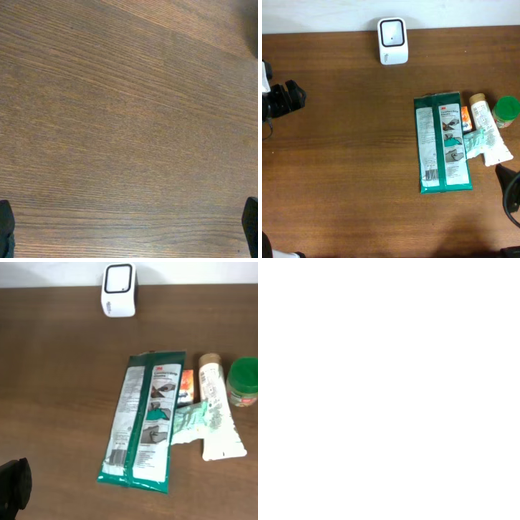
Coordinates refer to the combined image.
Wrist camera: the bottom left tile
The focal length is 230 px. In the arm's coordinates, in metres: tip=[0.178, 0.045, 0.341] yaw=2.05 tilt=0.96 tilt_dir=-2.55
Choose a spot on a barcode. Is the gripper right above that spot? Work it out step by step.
Barcode: pixel (118, 456)
Where the gripper would land: (172, 513)
Error right in the image ≈ -0.094 m
Error up in the image ≈ 0.094 m
Image right, in the arm's axes = (cos(yaw), sin(yaw)) = (cos(2.05), sin(2.05)) = (-0.461, 0.887)
Image up, in the arm's axes = (-sin(yaw), cos(yaw)) = (-0.887, -0.461)
Move = error right · image right + error up · image up = -0.094 · (-0.461, 0.887) + 0.094 · (-0.887, -0.461) = (-0.040, -0.127) m
New position = tip + move = (0.178, 0.045) + (-0.040, -0.127) = (0.138, -0.082) m
Length of the move = √((-0.040)² + (-0.127)²) = 0.133 m
Lined up (within 0.02 m)? 0.133 ≥ 0.02, so no
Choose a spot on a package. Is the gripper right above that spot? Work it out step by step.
Package: pixel (145, 423)
Where the gripper would land: (172, 513)
Error right in the image ≈ -0.042 m
Error up in the image ≈ 0.154 m
Image right, in the arm's axes = (cos(yaw), sin(yaw)) = (cos(2.05), sin(2.05)) = (-0.461, 0.887)
Image up, in the arm's axes = (-sin(yaw), cos(yaw)) = (-0.887, -0.461)
Move = error right · image right + error up · image up = -0.042 · (-0.461, 0.887) + 0.154 · (-0.887, -0.461) = (-0.117, -0.108) m
New position = tip + move = (0.178, 0.045) + (-0.117, -0.108) = (0.061, -0.063) m
Length of the move = √((-0.117)² + (-0.108)²) = 0.159 m
Lined up (within 0.02 m)? 0.159 ≥ 0.02, so no
